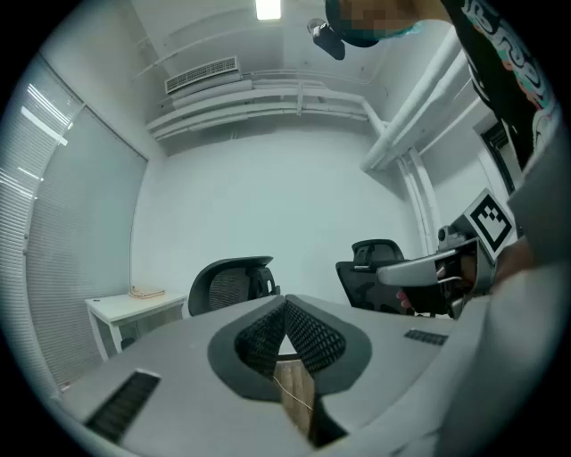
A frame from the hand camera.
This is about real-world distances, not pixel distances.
direct distance point (x=310, y=278)–point (x=350, y=167): 1.34 m
viewer distance to point (x=392, y=210): 1.33 m
farthest of point (x=310, y=278) and point (x=188, y=155): Point (x=188, y=155)
point (x=350, y=167) range from camera: 1.44 m
